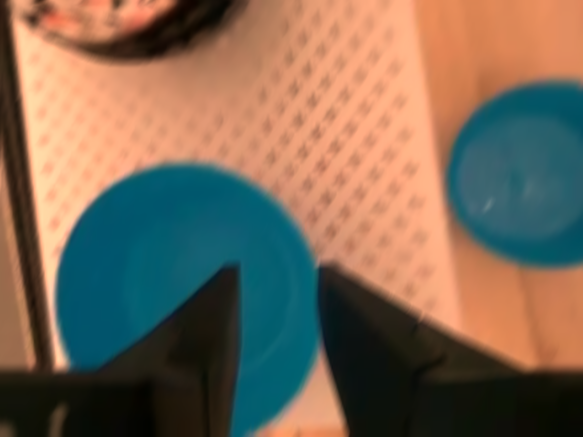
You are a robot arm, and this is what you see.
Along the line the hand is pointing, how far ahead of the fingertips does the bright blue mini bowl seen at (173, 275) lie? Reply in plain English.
Projected onto the approach axis, the distance from the fingertips to the bright blue mini bowl seen at (173, 275) comes to 4.2 inches.
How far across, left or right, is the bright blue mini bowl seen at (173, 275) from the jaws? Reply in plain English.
Lining my fingers up with the bright blue mini bowl seen at (173, 275) takes a sideways move of 1.9 inches to the left.
